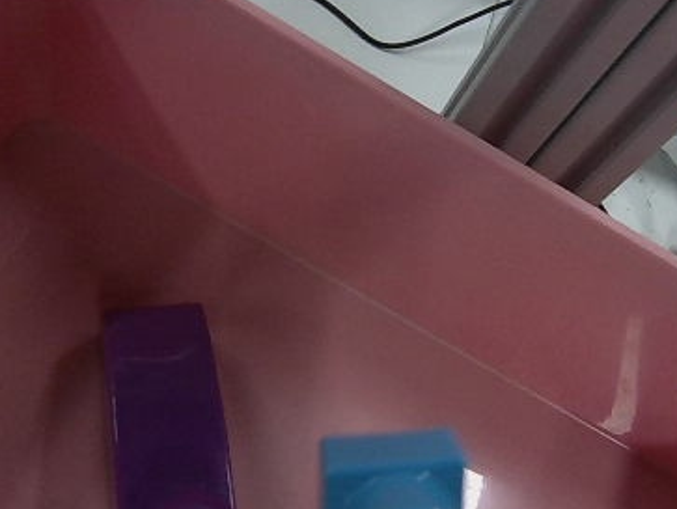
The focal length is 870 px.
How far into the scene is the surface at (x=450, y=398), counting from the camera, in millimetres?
322 millimetres.
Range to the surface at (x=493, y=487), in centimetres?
31.1 centimetres.
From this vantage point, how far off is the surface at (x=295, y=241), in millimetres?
323 millimetres.
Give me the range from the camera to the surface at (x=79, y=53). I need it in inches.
11.6 inches.
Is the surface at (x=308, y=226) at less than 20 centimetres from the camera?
No.
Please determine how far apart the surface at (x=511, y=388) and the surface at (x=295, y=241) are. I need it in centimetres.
10.0 centimetres.
